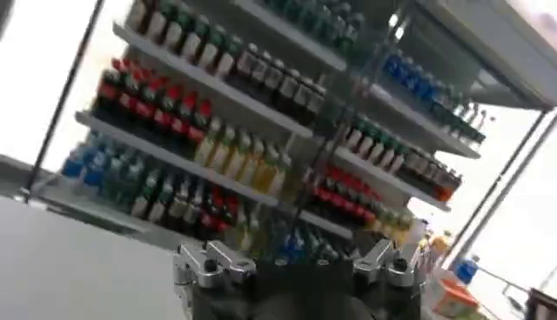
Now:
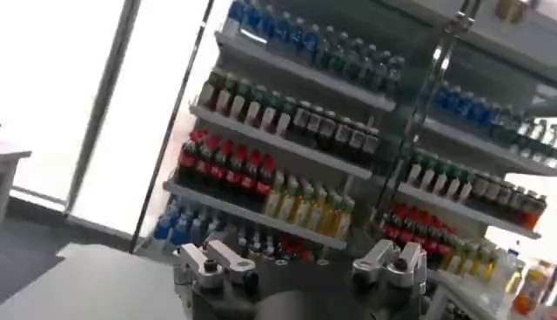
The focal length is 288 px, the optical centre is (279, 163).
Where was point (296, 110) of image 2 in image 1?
[241, 52]
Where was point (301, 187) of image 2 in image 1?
[238, 138]
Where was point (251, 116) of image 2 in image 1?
[189, 51]
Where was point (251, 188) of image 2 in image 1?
[182, 132]
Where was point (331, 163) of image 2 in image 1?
[272, 117]
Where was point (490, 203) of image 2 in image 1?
[417, 177]
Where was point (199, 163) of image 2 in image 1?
[123, 97]
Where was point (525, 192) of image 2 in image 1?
[447, 170]
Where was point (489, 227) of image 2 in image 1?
[411, 198]
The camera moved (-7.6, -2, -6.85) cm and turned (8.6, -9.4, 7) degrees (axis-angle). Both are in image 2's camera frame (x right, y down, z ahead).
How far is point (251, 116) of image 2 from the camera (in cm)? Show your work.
In image 1: (189, 51)
Lens distortion: small
With the camera's turn undone = (189, 51) rotated by (-8.6, 9.4, -7) degrees = (232, 110)
Parallax in x = 232 − 251 = -19 px
Pixels from centre = 232 − 279 = -47 px
Depth = (focal length × move right − pixels from centre × move ahead) / parallax = (288 × (-7.6) − (-47) × (-6.85)) / (-19) = (-2188.8 − 321.95) / (-19) = -2510.75 / (-19) = 132.1 cm
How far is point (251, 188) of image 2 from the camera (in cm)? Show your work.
In image 1: (182, 132)
Lens distortion: small
With the camera's turn undone = (182, 132) rotated by (-8.6, 9.4, -7) degrees = (232, 184)
Parallax in x = 232 − 251 = -19 px
Pixels from centre = 232 − 279 = -47 px
Depth = (focal length × move right − pixels from centre × move ahead) / parallax = (288 × (-7.6) − (-47) × (-6.85)) / (-19) = (-2188.8 − 321.95) / (-19) = -2510.75 / (-19) = 132.1 cm
